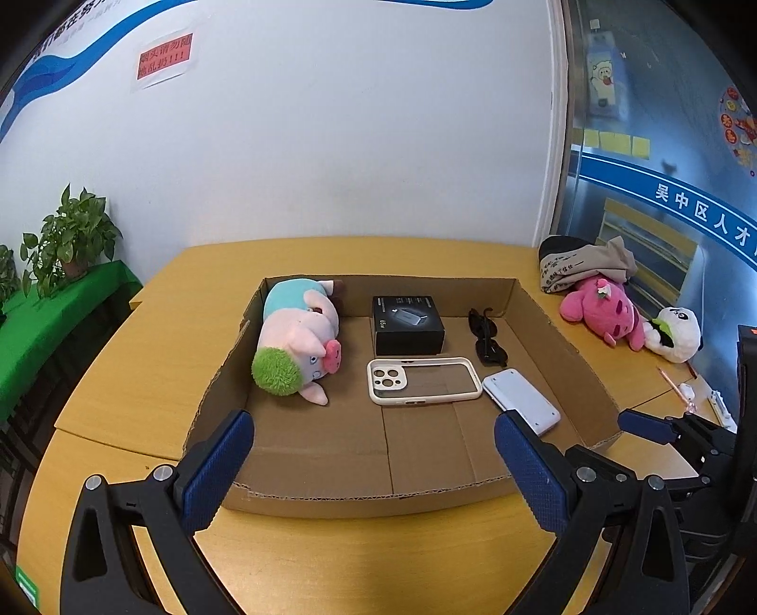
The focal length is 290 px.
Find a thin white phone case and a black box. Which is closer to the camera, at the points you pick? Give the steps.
Thin white phone case: at (511, 391), depth ≈ 33.6 cm
Black box: at (408, 325), depth ≈ 41.6 cm
Depths: 33.6 < 41.6
Closer: thin white phone case
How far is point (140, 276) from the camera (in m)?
0.875
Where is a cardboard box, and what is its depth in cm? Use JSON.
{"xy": [345, 458], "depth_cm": 28.3}
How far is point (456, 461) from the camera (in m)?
0.283
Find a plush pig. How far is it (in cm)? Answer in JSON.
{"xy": [298, 347], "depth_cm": 30.5}
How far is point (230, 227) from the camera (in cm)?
85.3
